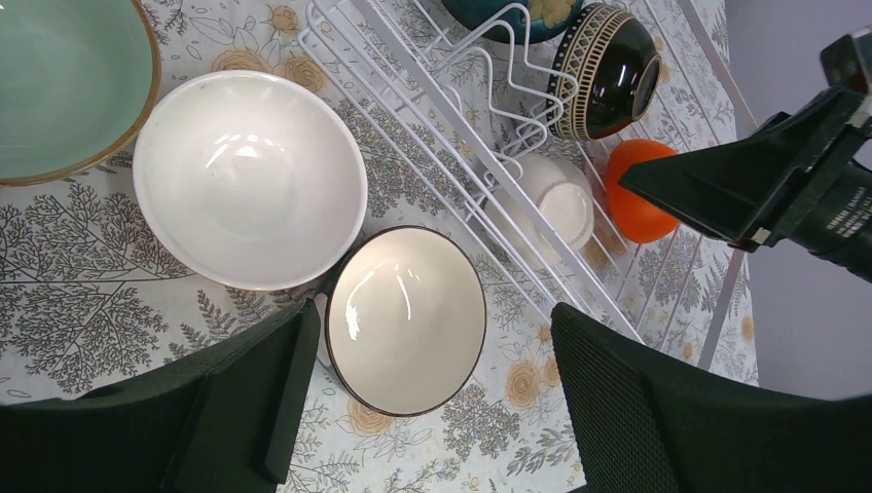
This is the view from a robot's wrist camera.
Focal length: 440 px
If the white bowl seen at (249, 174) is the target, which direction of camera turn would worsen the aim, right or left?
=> Right.
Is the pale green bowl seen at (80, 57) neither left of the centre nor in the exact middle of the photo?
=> No.
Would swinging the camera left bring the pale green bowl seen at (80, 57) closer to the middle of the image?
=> Yes.
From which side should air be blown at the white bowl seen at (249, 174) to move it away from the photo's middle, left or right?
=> Right.
